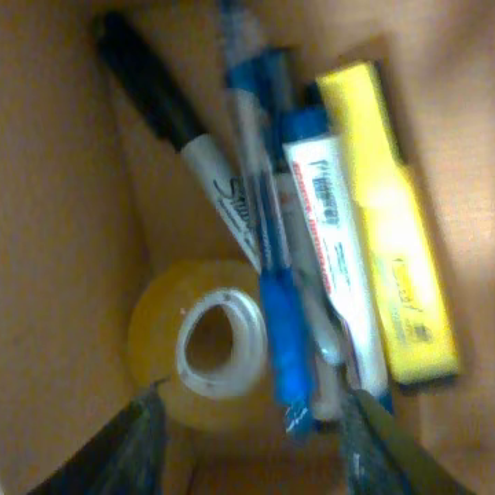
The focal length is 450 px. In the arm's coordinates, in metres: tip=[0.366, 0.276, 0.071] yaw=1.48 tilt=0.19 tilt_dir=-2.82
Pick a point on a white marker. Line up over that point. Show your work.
White marker: pixel (329, 235)
Going straight down, the gripper lands at: (268, 315)
Offset right in the picture: about 0.018 m
Offset up in the picture: about 0.026 m
Picture right, in the arm's axes = (cos(yaw), sin(yaw)) = (cos(1.48), sin(1.48)) = (0.091, 0.996)
Picture up, in the arm's axes = (-sin(yaw), cos(yaw)) = (-0.996, 0.091)
Move = offset right * picture right + offset up * picture up = 0.018 * (0.091, 0.996) + 0.026 * (-0.996, 0.091) = (-0.024, 0.020) m
Target = tip + move = (0.366, 0.276) + (-0.024, 0.020) = (0.342, 0.296) m
Length of the move = sqrt((-0.024)^2 + 0.020^2) = 0.031 m
Lined up before moving (within 0.02 m)? 0.031 >= 0.02, so no
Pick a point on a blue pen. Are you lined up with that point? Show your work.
Blue pen: pixel (281, 303)
Going straight down, the gripper lands at: (268, 315)
Offset right in the picture: about 0.004 m
Offset up in the picture: about 0.004 m
Picture right, in the arm's axes = (cos(yaw), sin(yaw)) = (cos(1.48), sin(1.48)) = (0.091, 0.996)
Picture up, in the arm's axes = (-sin(yaw), cos(yaw)) = (-0.996, 0.091)
Move = offset right * picture right + offset up * picture up = 0.004 * (0.091, 0.996) + 0.004 * (-0.996, 0.091) = (-0.004, 0.004) m
Target = tip + move = (0.366, 0.276) + (-0.004, 0.004) = (0.362, 0.280) m
Length of the move = sqrt((-0.004)^2 + 0.004^2) = 0.006 m
Lined up (within 0.02 m)? 0.006 < 0.02, so yes
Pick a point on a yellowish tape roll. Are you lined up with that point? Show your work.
Yellowish tape roll: pixel (198, 343)
Going straight down, the gripper lands at: (268, 315)
Offset right in the picture: about -0.024 m
Offset up in the picture: about -0.012 m
Picture right, in the arm's axes = (cos(yaw), sin(yaw)) = (cos(1.48), sin(1.48)) = (0.091, 0.996)
Picture up, in the arm's axes = (-sin(yaw), cos(yaw)) = (-0.996, 0.091)
Move = offset right * picture right + offset up * picture up = -0.024 * (0.091, 0.996) + (-0.012) * (-0.996, 0.091) = (0.010, -0.025) m
Target = tip + move = (0.366, 0.276) + (0.010, -0.025) = (0.376, 0.251) m
Length of the move = sqrt(0.010^2 + (-0.025)^2) = 0.027 m
Lined up (within 0.02 m)? 0.027 >= 0.02, so no
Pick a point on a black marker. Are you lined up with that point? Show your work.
Black marker: pixel (164, 102)
Going straight down, the gripper lands at: (268, 315)
Offset right in the picture: about -0.036 m
Offset up in the picture: about 0.066 m
Picture right, in the arm's axes = (cos(yaw), sin(yaw)) = (cos(1.48), sin(1.48)) = (0.091, 0.996)
Picture up, in the arm's axes = (-sin(yaw), cos(yaw)) = (-0.996, 0.091)
Move = offset right * picture right + offset up * picture up = -0.036 * (0.091, 0.996) + 0.066 * (-0.996, 0.091) = (-0.069, -0.030) m
Target = tip + move = (0.366, 0.276) + (-0.069, -0.030) = (0.297, 0.246) m
Length of the move = sqrt((-0.069)^2 + (-0.030)^2) = 0.075 m
Lined up (within 0.02 m)? 0.075 >= 0.02, so no
